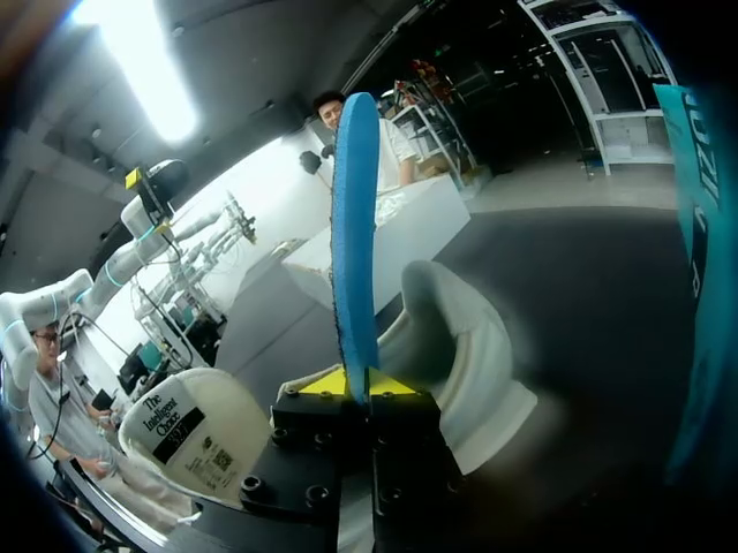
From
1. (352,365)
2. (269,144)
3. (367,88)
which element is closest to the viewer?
(352,365)

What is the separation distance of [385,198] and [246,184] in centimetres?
448.9

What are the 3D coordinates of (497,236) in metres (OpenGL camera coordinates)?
(0.201, 0.063, -0.316)

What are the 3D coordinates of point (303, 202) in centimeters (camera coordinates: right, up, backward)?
(-110.6, 148.6, -445.4)

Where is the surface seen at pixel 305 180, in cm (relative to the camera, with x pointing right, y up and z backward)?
(-109.9, 193.6, -441.2)

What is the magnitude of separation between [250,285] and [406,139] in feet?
4.40

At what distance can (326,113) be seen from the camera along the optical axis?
43.19 inches

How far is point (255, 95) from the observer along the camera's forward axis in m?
3.08

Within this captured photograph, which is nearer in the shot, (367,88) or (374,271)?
(374,271)

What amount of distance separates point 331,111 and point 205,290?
3.83 metres

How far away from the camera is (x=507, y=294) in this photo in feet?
0.73

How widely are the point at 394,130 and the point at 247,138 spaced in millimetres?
4162

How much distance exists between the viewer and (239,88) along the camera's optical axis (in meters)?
2.56

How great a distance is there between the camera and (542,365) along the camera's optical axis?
0.14m

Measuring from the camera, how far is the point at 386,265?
34.5 cm

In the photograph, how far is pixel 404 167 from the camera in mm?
1154

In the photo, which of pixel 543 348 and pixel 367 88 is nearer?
pixel 543 348

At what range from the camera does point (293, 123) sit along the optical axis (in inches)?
164.00

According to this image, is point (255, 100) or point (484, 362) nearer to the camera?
point (484, 362)

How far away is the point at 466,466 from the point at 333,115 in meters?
1.43

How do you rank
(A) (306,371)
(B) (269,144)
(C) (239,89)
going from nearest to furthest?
(A) (306,371), (C) (239,89), (B) (269,144)

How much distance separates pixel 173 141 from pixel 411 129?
3.71 meters

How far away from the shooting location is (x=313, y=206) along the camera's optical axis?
4526 mm
